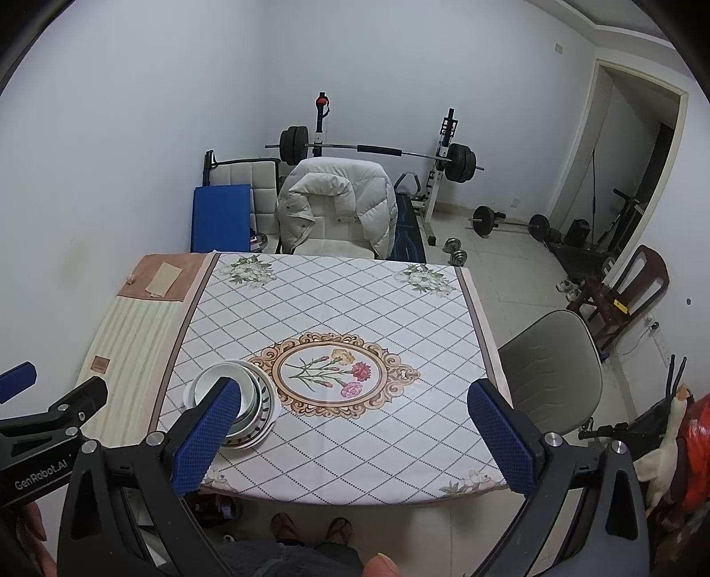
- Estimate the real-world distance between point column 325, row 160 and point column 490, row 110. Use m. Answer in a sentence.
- That's roughly 1.79 meters.
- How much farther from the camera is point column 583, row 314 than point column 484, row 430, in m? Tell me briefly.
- 1.67 meters.
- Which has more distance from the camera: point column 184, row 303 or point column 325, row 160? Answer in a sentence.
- That would be point column 325, row 160.
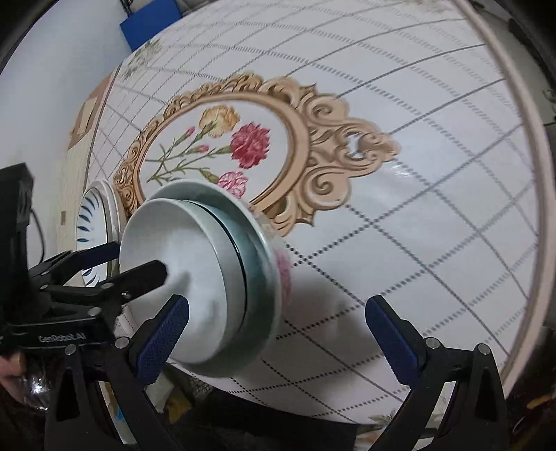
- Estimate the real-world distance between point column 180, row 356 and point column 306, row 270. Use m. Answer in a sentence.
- That's roughly 0.13 meters.
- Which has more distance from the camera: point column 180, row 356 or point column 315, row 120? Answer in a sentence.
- That would be point column 315, row 120.
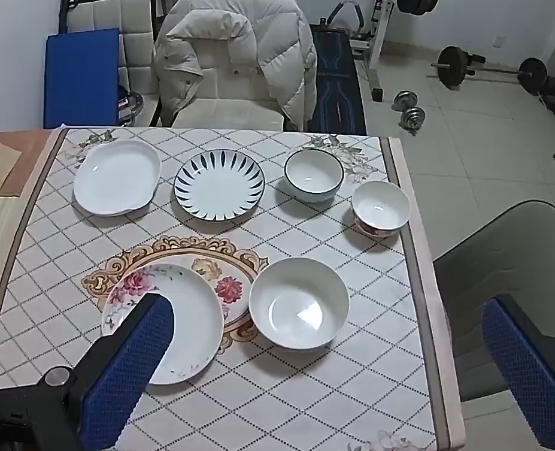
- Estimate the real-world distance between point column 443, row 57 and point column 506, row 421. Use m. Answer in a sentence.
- That's roughly 2.24 meters.
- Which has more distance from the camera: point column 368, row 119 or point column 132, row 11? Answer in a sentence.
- That would be point column 368, row 119.
